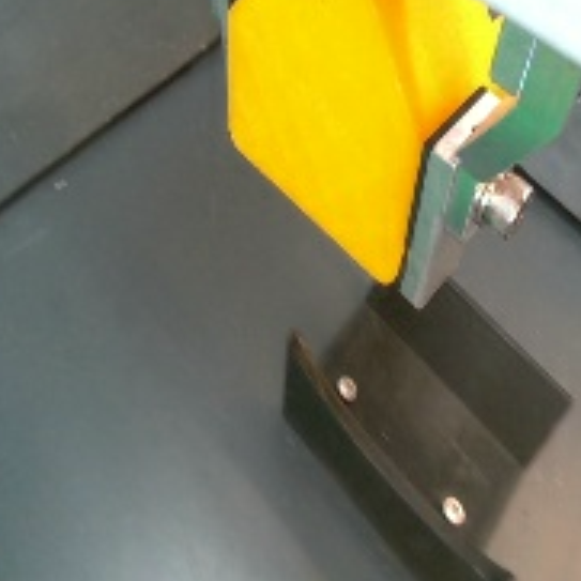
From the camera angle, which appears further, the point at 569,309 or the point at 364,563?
the point at 569,309

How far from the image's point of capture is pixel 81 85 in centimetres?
35.6

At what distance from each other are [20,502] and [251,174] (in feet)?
0.691

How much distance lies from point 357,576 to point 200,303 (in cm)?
15.3

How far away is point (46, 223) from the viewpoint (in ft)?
1.120

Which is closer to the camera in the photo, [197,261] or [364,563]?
[364,563]

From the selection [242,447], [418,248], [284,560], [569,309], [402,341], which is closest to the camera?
[418,248]

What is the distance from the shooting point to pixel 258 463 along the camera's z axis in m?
0.285

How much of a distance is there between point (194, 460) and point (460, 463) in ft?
0.493

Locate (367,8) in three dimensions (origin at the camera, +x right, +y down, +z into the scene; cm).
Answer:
(1.7, -4.7, 11.1)

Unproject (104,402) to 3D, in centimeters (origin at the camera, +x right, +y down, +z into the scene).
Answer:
(-10.8, 4.9, 29.5)

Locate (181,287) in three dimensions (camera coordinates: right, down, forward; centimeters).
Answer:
(-7.0, -0.2, 32.7)

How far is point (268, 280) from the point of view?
332mm

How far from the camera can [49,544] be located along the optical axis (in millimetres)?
264

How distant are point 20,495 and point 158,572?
0.270ft

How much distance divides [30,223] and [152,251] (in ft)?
0.279

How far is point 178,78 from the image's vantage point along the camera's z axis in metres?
0.400

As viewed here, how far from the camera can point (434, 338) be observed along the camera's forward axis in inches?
11.86

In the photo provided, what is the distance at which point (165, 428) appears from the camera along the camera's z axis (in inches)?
11.43

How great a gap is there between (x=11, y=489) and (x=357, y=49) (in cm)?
26.0

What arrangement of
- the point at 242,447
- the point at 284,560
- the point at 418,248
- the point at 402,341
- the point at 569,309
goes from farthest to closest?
1. the point at 569,309
2. the point at 402,341
3. the point at 242,447
4. the point at 284,560
5. the point at 418,248

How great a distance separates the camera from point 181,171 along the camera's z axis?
364 millimetres

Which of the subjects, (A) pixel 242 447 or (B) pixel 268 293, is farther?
(B) pixel 268 293
